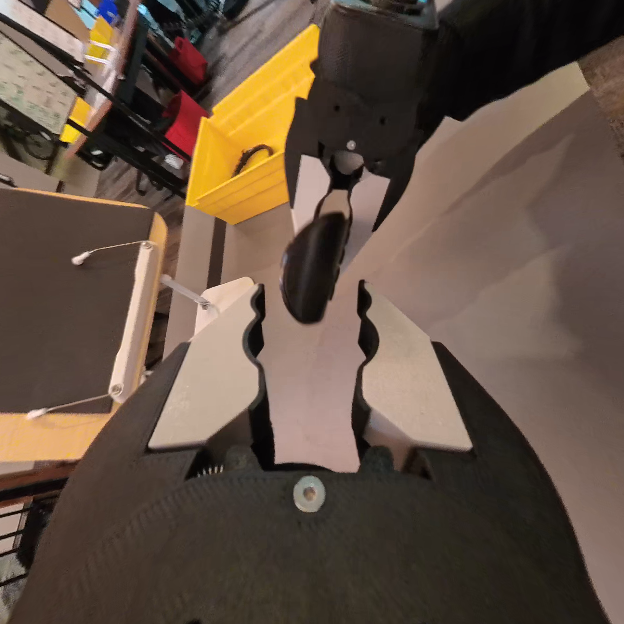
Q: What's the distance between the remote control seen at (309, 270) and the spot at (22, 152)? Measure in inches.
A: Best guess: 301.5 inches.
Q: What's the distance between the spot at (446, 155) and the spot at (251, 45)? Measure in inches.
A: Best guess: 118.7 inches.
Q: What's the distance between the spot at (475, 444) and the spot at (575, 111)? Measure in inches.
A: Best guess: 15.5 inches.
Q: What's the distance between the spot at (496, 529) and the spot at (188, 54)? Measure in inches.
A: Best guess: 151.3 inches.
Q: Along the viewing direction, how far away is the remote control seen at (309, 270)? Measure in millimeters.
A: That's 96 millimeters.
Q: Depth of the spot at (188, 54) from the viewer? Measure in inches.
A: Around 102.1 inches.
